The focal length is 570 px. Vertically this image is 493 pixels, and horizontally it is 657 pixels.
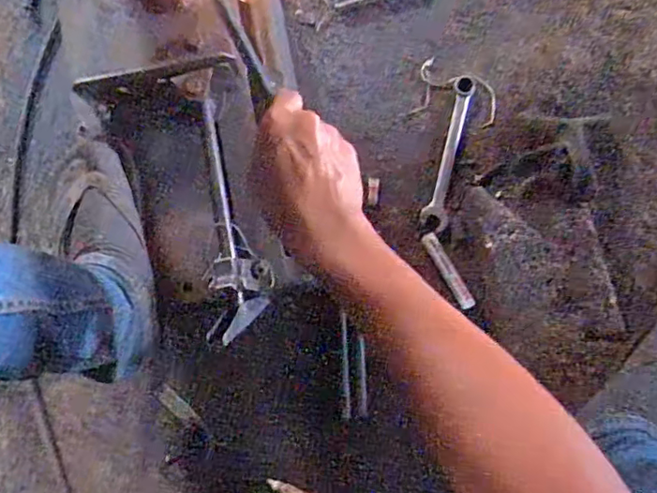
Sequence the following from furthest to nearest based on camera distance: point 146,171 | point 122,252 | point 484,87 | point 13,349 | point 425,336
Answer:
point 484,87 > point 146,171 > point 122,252 > point 13,349 > point 425,336

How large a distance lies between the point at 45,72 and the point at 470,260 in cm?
59.8

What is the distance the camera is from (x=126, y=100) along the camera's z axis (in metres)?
0.636

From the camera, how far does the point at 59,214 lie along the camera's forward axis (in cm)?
59.6

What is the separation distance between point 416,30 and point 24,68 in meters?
0.519

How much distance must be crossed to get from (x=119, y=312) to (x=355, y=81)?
0.412 m

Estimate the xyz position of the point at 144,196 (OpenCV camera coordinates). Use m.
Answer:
(-0.206, -0.056, 0.636)

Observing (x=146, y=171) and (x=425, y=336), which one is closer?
(x=425, y=336)

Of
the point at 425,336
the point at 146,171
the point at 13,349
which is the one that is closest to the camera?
the point at 425,336

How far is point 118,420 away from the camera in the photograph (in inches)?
26.93

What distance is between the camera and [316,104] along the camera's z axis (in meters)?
0.728

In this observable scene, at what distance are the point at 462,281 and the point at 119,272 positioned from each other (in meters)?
0.378

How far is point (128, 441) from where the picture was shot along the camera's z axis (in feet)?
2.230

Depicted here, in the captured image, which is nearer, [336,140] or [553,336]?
[336,140]

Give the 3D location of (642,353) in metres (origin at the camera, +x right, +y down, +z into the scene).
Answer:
(0.333, 0.114, 0.599)

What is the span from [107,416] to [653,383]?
2.008 feet

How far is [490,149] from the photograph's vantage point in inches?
27.50

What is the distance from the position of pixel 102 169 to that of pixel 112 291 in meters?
0.168

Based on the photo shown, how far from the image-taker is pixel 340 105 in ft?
2.376

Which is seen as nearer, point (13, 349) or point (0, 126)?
point (13, 349)

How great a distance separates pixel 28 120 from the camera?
744mm

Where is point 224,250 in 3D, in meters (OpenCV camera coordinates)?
(-0.111, 0.004, 0.603)

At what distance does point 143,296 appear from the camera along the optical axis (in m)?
0.553
